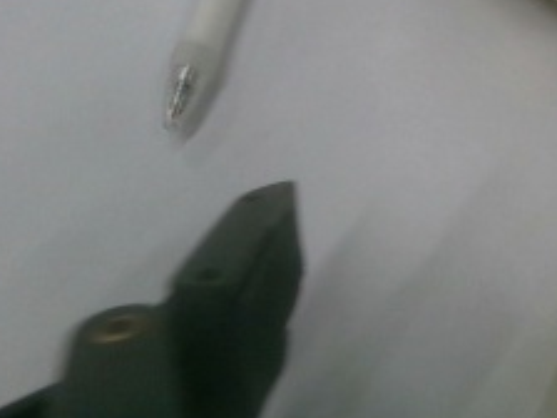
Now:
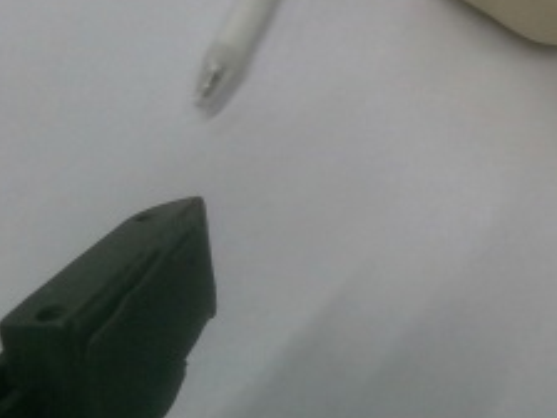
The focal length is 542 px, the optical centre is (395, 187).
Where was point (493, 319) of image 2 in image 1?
[550, 400]
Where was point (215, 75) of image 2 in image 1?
[185, 85]
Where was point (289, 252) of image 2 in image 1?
[298, 323]
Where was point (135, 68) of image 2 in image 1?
[86, 73]
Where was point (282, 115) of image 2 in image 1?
[275, 132]
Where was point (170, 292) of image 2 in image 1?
on the gripper
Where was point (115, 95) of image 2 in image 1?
[64, 114]
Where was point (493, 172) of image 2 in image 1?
[539, 199]
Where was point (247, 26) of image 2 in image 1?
[222, 10]
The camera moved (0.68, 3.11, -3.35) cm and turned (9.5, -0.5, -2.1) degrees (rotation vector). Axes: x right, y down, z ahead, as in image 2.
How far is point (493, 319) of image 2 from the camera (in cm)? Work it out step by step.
Match in image 1: (550, 400)
Lens distortion: small
With the camera's turn undone = (550, 400) rotated by (-9.5, 0.5, 2.1) degrees = (558, 519)
Parallax in y = 519 - 319 = 200 px
Pixels from centre = 519 - 187 = 332 px
Depth = (focal length * move down - pixels from centre * move ahead) / parallax = (542 * 3.11 - 332 * (-3.35)) / 200 = (1685.62 - (-1112.2)) / 200 = 2797.82 / 200 = 14.0 cm
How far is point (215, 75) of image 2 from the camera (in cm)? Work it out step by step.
Match in image 1: (185, 85)
Lens distortion: small
With the camera's turn undone = (185, 85) rotated by (-9.5, 0.5, 2.1) degrees = (196, 169)
Parallax in y = 169 - 75 = 94 px
Pixels from centre = 169 - 187 = -18 px
Depth = (focal length * move down - pixels from centre * move ahead) / parallax = (542 * 3.11 - (-18) * (-3.35)) / 94 = (1685.62 - 60.3) / 94 = 1625.32 / 94 = 17.3 cm
